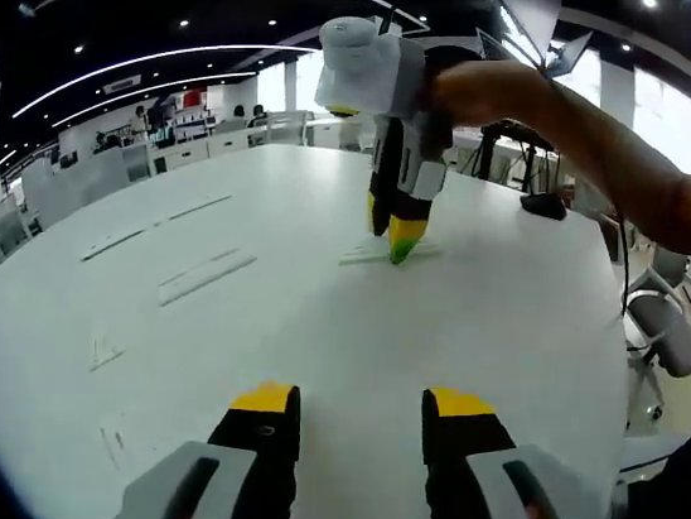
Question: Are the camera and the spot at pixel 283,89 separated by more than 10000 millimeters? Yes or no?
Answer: No.

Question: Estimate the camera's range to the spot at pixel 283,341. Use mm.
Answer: 164

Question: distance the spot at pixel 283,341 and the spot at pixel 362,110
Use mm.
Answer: 163

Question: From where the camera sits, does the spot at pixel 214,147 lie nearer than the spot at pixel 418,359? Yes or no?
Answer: No.

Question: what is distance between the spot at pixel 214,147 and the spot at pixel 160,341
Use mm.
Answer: 2389

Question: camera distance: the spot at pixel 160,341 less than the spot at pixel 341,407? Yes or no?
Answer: No.

